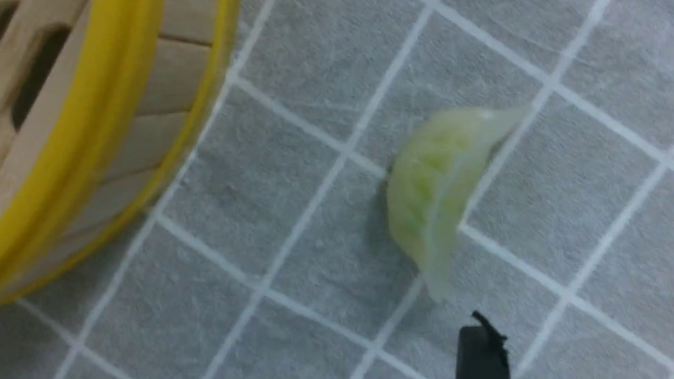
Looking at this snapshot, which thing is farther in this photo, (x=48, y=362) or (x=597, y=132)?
(x=48, y=362)

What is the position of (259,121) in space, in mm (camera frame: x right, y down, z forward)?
(-23, -20, 189)

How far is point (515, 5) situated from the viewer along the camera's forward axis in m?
0.178

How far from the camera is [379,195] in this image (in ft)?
0.610

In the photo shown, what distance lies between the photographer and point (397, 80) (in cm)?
18.3

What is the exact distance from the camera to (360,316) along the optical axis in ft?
0.621

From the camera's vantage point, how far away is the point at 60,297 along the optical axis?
201 mm

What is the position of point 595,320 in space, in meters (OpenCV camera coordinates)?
(0.076, 0.038, 0.180)

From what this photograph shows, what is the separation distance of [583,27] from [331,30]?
71 mm

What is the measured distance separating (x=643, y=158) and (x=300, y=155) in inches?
3.86

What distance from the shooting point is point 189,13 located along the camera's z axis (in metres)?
0.157

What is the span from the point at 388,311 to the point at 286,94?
7.1cm

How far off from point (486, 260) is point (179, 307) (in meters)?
0.094

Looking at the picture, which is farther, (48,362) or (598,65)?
(48,362)

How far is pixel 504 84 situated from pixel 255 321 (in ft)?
0.334

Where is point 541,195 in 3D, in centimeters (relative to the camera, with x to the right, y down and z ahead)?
(5.9, 0.2, 17.9)

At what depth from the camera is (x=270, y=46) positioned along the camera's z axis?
188 mm

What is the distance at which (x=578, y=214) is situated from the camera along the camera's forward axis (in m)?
0.178

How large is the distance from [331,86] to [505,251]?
2.74 inches

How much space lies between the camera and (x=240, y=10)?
0.188m
